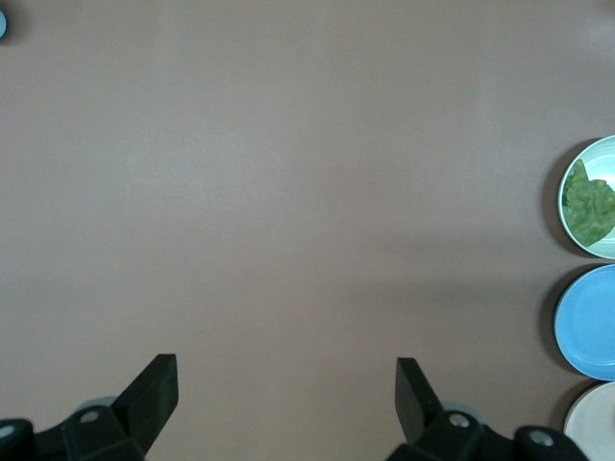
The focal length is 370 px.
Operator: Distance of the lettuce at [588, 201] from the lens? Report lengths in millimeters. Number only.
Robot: 592
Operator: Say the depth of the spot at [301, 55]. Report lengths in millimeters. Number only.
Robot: 595
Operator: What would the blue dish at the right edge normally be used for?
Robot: Serving or holding food
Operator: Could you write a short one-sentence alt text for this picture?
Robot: A robot gripper's black fingers reach over a mostly bare greyish-beige surface with a few dishes along the right edge.
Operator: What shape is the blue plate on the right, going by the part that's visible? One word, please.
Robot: Round
